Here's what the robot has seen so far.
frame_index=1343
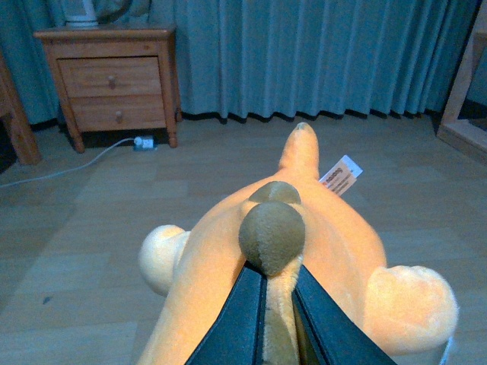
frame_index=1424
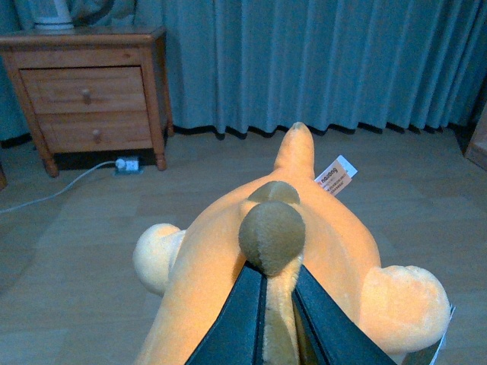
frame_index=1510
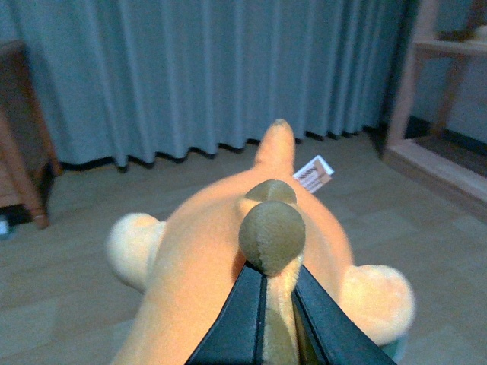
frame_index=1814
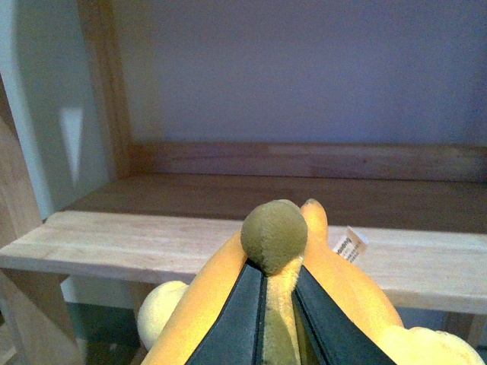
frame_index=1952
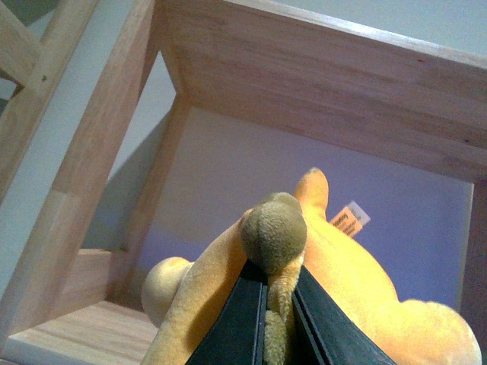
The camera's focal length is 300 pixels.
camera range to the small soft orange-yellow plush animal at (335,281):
109mm
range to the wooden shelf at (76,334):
309mm
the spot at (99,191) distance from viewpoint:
342mm
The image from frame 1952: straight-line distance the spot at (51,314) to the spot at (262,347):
350mm
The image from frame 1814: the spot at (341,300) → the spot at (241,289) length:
39mm
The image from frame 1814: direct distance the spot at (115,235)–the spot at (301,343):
321mm
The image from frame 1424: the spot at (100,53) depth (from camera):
1026mm
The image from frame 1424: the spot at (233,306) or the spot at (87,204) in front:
the spot at (233,306)
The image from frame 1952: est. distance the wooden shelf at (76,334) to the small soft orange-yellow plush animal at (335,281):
311mm
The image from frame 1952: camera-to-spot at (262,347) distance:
63mm
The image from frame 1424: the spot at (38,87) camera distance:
1051mm
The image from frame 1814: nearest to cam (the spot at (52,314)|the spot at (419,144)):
the spot at (52,314)
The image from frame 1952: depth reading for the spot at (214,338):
62mm
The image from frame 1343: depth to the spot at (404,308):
137mm
